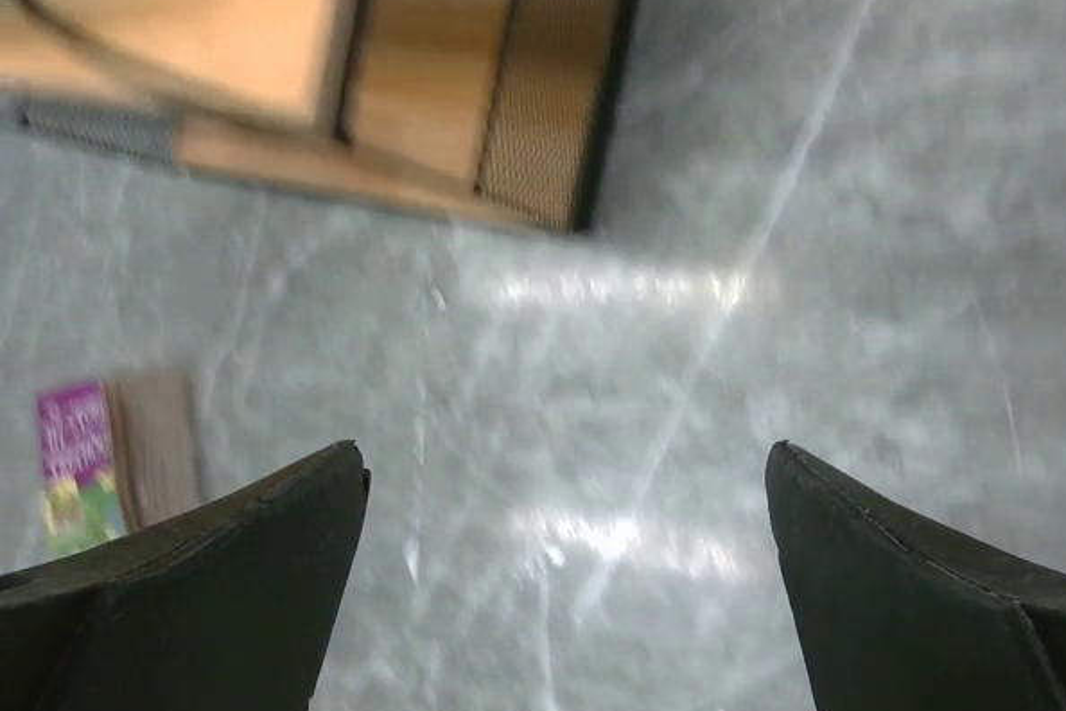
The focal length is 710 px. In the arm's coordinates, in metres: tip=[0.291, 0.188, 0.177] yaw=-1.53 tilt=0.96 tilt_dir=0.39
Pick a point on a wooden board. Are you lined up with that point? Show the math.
Wooden board: pixel (248, 24)
Going straight down, the gripper lands at: (754, 420)
Gap right in the picture ≈ -0.096 m
Gap up in the picture ≈ 0.114 m
Picture right, in the arm's axes = (cos(yaw), sin(yaw)) = (cos(-1.53), sin(-1.53)) = (0.041, -0.999)
Picture up, in the arm's axes = (-sin(yaw), cos(yaw)) = (0.999, 0.041)
Move = gap right × picture right + gap up × picture up = -0.096 × (0.041, -0.999) + 0.114 × (0.999, 0.041) = (0.110, 0.101) m
Target = tip + move = (0.291, 0.188) + (0.110, 0.101) = (0.401, 0.289) m
Length of the move = √(0.110² + 0.101²) = 0.149 m
Lined up (within 0.02 m)? 0.149 ≥ 0.02, so no
